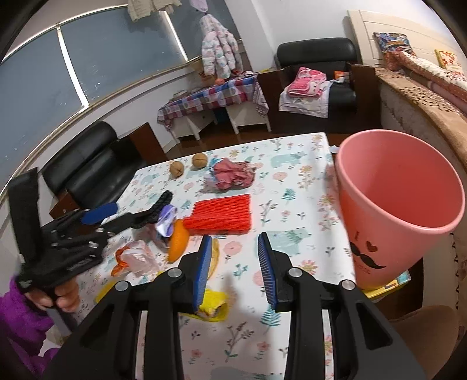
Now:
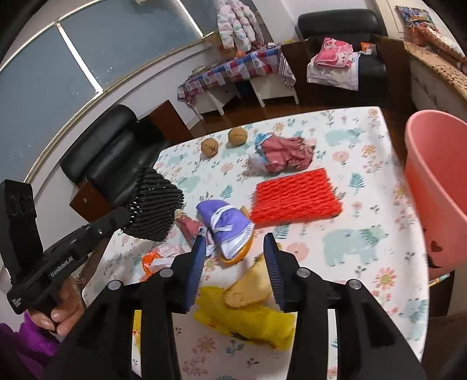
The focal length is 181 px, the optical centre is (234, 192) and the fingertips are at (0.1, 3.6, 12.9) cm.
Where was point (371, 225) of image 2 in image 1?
[296, 228]
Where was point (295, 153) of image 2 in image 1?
[238, 174]
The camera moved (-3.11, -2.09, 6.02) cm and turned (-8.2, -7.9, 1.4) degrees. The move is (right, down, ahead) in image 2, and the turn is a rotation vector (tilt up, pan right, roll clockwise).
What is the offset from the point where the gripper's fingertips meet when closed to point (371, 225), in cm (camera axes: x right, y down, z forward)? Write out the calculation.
Match in image 1: (296, 228)
Lens distortion: too large to triangulate
Depth by eye ≈ 13.6 cm
Right of the camera ≈ 13.4 cm
Down from the camera ≈ 3.2 cm
From the fingertips = (right, down, depth) − fingertips = (13.4, 3.2, 13.6) − (0.1, 3.6, 12.9) = (13.3, -0.4, 0.7) cm
Would the fingertips close on that exact spot? no
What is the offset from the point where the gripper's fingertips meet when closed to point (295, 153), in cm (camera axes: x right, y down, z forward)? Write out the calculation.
Match in image 1: (238, 174)
Lens distortion: too large to triangulate
Depth by eye ≈ 21.1 cm
Right of the camera ≈ 7.5 cm
Down from the camera ≈ -4.8 cm
From the fingertips = (right, down, depth) − fingertips = (7.5, -4.8, 21.1) − (0.1, 3.6, 12.9) = (7.4, -8.4, 8.2) cm
Would the fingertips close on that exact spot? no
